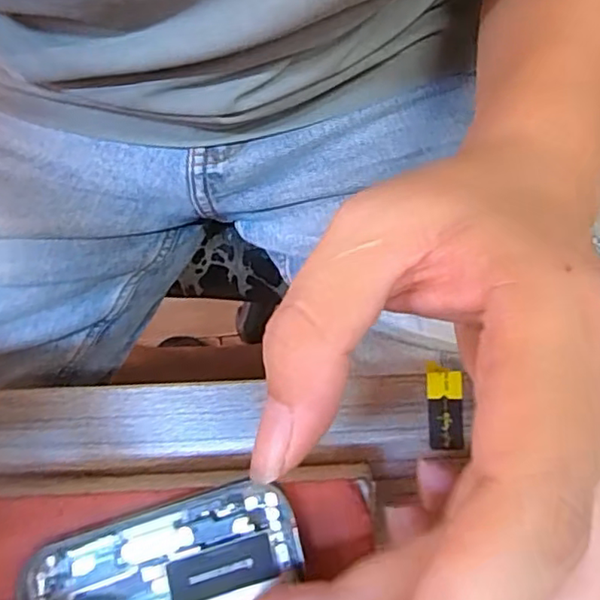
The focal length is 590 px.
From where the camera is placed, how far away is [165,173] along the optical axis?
39.2 centimetres

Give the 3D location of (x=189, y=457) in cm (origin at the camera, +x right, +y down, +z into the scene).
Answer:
(-3.6, 5.0, 21.1)

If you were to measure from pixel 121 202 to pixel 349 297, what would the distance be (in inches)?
11.97

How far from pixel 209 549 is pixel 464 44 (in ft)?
1.09

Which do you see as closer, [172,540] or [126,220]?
[172,540]

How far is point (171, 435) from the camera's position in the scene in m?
0.21

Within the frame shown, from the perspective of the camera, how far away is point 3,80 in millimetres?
393

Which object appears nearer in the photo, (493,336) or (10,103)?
(493,336)

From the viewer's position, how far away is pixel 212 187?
392 millimetres

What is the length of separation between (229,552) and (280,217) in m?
0.28

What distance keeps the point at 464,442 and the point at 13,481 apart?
0.15 meters

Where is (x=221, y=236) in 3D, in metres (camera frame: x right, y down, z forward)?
(-0.065, -0.057, 0.510)

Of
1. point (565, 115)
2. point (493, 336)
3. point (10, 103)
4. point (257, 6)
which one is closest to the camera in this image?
point (493, 336)

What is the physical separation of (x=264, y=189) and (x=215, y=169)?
35mm

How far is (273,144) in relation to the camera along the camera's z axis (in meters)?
0.37

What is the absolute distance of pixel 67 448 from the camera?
0.702 feet

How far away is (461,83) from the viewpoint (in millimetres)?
367

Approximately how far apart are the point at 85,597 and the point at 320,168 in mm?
276

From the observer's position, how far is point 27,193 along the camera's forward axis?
1.332 ft

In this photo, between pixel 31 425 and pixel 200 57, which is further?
pixel 200 57

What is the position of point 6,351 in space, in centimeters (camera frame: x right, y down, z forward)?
(-20.0, 3.1, 44.1)

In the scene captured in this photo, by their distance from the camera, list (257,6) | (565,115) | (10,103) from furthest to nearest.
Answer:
(10,103), (257,6), (565,115)

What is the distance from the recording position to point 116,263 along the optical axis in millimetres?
437
